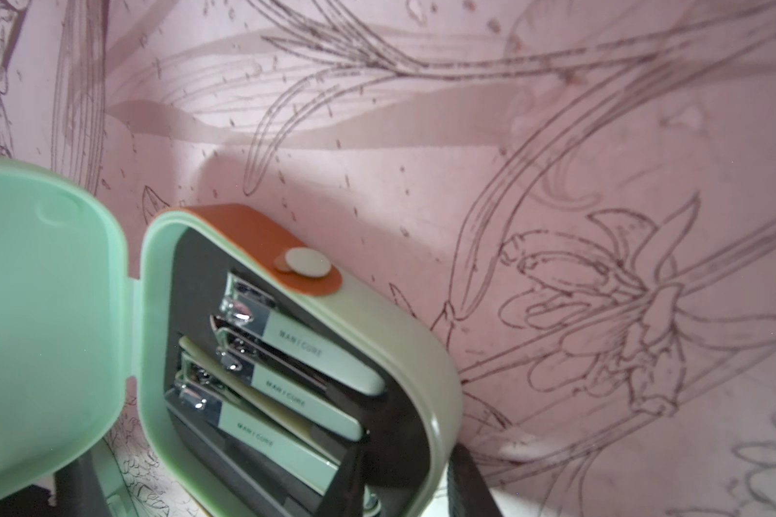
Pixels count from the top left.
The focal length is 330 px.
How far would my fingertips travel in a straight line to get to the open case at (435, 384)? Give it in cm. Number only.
3.2
